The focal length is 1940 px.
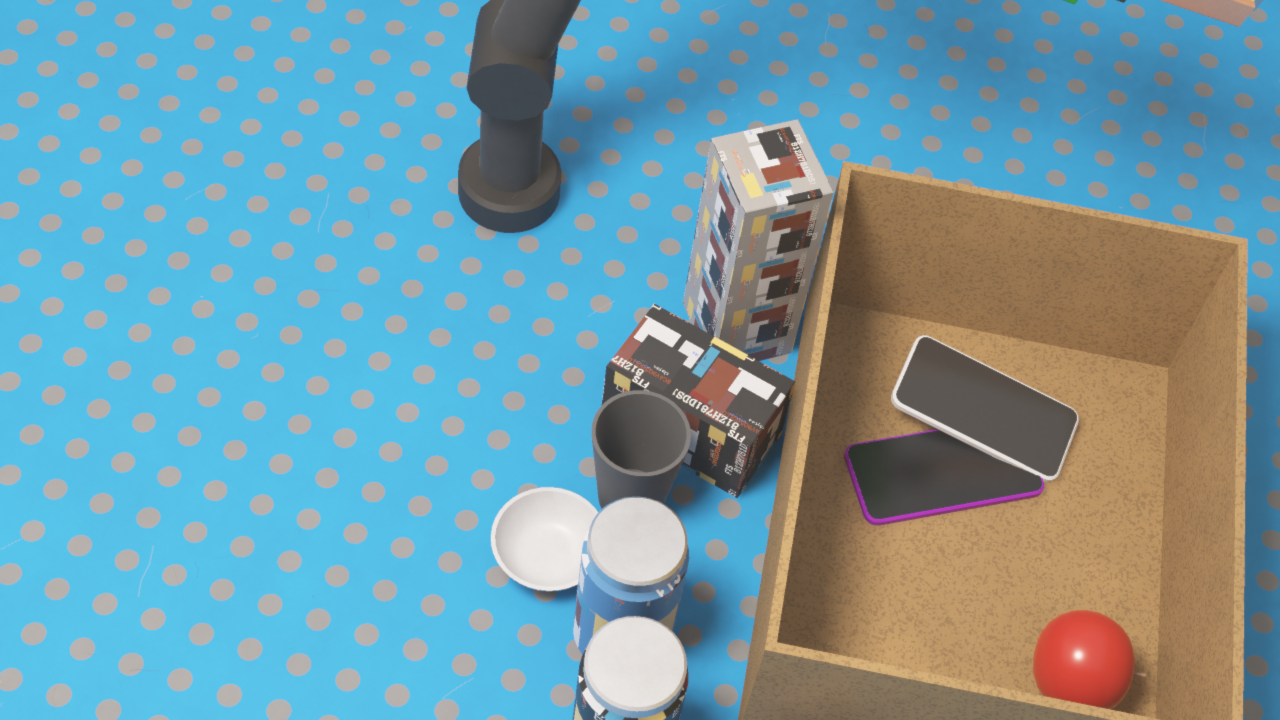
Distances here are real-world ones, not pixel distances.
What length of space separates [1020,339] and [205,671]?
68.3cm

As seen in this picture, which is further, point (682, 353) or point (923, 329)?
point (923, 329)

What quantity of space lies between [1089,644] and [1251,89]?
0.64m

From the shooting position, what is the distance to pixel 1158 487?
4.886 feet

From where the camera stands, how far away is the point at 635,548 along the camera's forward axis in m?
1.27

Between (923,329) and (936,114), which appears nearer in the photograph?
(923,329)

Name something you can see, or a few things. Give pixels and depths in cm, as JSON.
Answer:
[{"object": "cup", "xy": [638, 446], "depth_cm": 143.8}, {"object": "box", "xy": [707, 393], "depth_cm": 141.5}]

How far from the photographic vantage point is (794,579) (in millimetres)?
1421

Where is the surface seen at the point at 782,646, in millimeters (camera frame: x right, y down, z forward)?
(89, 179, 1208)

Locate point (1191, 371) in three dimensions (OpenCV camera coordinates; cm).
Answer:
(42.0, 0.9, 147.5)

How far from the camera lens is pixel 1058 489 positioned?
1.48 metres

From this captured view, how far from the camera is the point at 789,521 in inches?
49.47

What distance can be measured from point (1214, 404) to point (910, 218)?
0.26m

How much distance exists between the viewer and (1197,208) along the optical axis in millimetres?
1648

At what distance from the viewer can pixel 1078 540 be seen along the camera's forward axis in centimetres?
145.8

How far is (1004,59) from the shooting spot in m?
1.72

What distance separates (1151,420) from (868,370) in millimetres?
225

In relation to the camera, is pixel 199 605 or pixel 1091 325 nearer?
pixel 199 605
